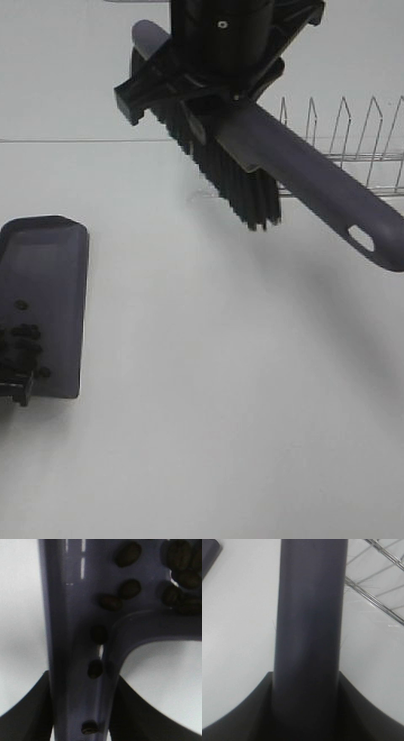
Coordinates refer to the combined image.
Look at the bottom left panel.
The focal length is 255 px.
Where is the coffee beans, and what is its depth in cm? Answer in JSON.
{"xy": [126, 585], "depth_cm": 11.6}
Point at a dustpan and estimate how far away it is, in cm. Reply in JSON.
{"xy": [72, 615], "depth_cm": 12.5}
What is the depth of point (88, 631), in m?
0.13
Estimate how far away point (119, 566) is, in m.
0.11
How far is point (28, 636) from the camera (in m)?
0.14
